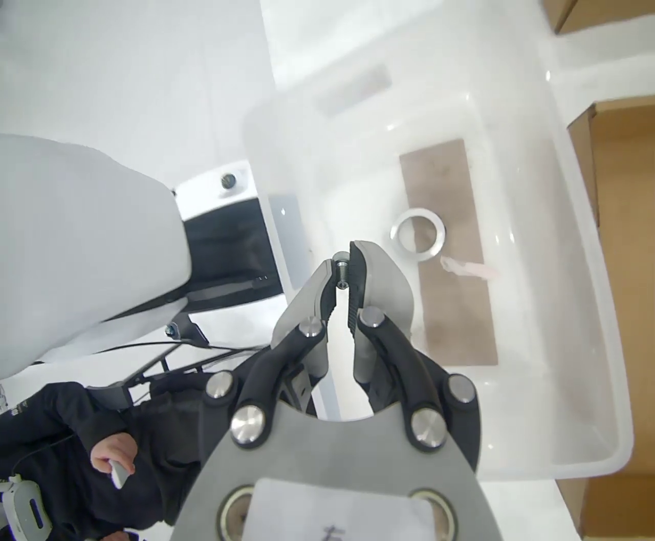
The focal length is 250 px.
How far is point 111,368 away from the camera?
135.1 cm

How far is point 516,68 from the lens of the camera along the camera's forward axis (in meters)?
0.147

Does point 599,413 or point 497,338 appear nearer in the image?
point 599,413

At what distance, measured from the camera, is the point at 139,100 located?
55.30 inches

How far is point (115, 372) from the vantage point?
1.338m

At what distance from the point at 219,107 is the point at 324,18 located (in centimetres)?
127.4

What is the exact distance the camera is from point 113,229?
8.49 inches

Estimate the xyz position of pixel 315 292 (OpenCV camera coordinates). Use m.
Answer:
(-0.009, 0.014, 0.105)

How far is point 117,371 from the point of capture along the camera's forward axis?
1332 millimetres

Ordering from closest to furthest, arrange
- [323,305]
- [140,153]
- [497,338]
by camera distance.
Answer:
[323,305] → [497,338] → [140,153]

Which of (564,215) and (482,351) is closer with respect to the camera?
(564,215)

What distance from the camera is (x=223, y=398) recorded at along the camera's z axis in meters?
0.067

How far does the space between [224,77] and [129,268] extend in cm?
144.8

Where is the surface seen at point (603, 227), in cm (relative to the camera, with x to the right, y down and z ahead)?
(21.7, -2.5, 19.1)

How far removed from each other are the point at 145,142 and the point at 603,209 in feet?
6.422

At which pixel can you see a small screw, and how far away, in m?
(341, 273), 0.125 m

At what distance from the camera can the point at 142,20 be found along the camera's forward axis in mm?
1394

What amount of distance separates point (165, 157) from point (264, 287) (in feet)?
3.811

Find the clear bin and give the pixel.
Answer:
(511, 472)
